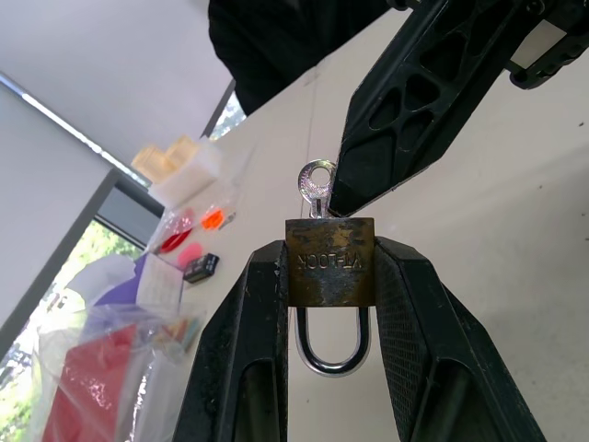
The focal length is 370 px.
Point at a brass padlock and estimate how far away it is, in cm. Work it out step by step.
Location: (329, 249)
Opposite edges: (330, 218), (331, 305)
Size in pixels = sqrt((331 - 330)^2 + (305 - 218)^2) = 87 px
Actual size: about 2.3 cm
Distance from the camera = focal length * actual size / size in pixels = 370 * 2.3 / 87 = 9.8 cm
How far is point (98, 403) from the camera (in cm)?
28.3
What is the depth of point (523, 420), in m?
0.051
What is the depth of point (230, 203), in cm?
51.3
